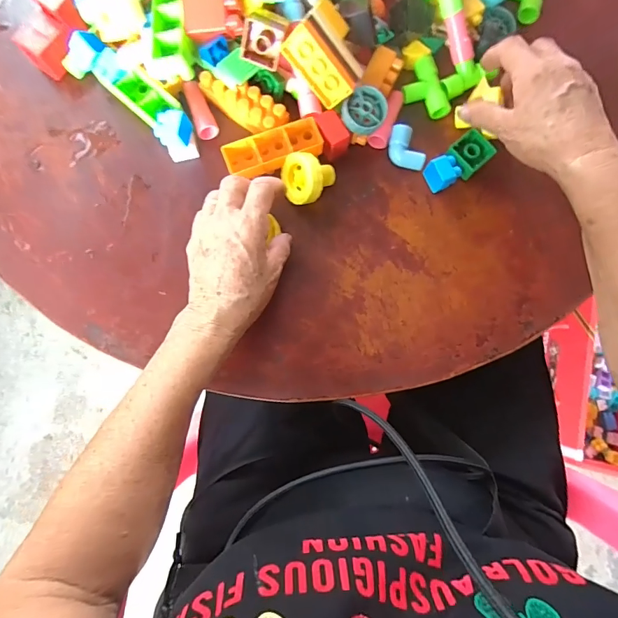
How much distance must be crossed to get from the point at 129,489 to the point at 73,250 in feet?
0.766

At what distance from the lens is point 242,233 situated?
0.291m

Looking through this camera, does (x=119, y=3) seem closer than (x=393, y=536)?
No

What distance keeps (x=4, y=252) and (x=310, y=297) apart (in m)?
0.286

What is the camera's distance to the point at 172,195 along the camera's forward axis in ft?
1.272

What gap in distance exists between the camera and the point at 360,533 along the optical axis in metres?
0.254

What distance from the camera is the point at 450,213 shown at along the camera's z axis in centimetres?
38.6

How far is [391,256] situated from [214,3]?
0.874 ft

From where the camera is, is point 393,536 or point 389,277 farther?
point 389,277

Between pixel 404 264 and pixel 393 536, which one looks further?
pixel 404 264

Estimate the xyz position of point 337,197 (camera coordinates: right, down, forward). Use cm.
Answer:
(2.7, -10.6, 37.8)

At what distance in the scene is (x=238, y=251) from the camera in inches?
11.46

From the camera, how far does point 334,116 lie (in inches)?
14.35

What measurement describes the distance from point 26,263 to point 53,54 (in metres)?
0.202

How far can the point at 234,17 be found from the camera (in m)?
0.346

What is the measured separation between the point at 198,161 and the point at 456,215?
26.0cm

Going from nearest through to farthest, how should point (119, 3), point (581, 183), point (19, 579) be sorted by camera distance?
point (19, 579) < point (581, 183) < point (119, 3)

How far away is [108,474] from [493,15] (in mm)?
542

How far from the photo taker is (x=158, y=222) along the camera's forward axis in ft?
1.263

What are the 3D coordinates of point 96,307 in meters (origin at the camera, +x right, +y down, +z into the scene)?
(-0.192, -0.001, 0.359)

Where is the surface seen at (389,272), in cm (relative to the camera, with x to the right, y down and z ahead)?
(7.5, -3.4, 37.3)

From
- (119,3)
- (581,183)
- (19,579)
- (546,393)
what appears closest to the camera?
(19,579)

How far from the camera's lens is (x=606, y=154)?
274mm
